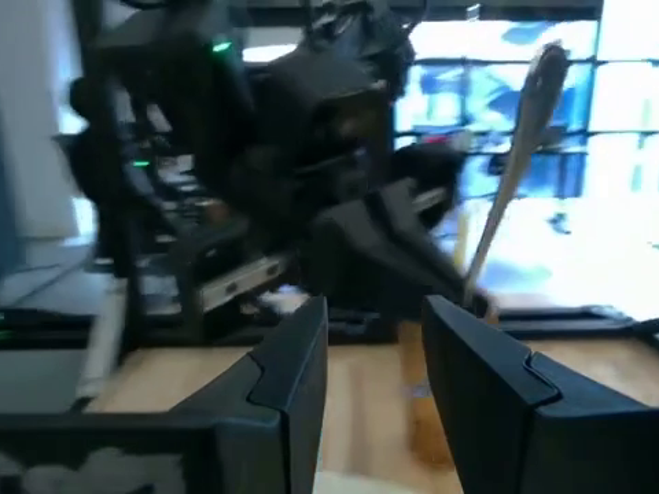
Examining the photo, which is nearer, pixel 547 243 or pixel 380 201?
pixel 380 201

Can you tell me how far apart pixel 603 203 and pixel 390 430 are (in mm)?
4684

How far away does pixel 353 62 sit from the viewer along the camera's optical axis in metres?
0.22

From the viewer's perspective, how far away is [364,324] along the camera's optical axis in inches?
25.44

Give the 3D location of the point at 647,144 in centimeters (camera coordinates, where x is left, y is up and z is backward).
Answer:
(-308.4, 99.2, -420.0)

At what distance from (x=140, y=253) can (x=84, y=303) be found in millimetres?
2489

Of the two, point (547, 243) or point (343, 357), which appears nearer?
point (343, 357)

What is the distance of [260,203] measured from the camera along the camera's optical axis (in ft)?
0.80

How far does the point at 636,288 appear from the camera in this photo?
2.81 m

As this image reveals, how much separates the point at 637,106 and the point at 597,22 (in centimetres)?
87.9

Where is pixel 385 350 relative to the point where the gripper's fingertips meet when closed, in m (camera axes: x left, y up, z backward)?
(-0.064, -0.126, -0.512)

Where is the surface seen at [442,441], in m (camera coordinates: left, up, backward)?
(-0.104, -0.177, -0.405)

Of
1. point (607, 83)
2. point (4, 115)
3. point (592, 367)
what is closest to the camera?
point (592, 367)

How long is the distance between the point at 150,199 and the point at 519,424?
590 mm

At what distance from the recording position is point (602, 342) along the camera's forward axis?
620mm

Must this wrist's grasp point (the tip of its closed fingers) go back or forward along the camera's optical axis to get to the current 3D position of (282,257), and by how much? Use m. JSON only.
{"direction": "forward", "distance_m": 0.104}

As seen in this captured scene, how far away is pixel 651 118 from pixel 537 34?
1376 mm

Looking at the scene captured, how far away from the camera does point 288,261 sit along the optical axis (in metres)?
0.21

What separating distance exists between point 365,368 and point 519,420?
52.8 cm

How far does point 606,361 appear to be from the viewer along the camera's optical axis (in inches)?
22.63

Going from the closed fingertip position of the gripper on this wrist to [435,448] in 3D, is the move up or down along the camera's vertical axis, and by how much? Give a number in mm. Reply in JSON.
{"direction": "down", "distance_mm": 166}

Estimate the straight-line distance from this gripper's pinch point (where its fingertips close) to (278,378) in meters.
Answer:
0.05

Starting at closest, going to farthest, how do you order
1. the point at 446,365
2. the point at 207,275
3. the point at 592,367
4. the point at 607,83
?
the point at 446,365, the point at 207,275, the point at 592,367, the point at 607,83

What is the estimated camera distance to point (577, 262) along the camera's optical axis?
10.778 feet

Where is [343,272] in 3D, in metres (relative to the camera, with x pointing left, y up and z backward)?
(-0.007, -0.012, -0.210)

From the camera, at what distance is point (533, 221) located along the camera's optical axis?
425.0 centimetres

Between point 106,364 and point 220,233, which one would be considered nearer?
point 220,233
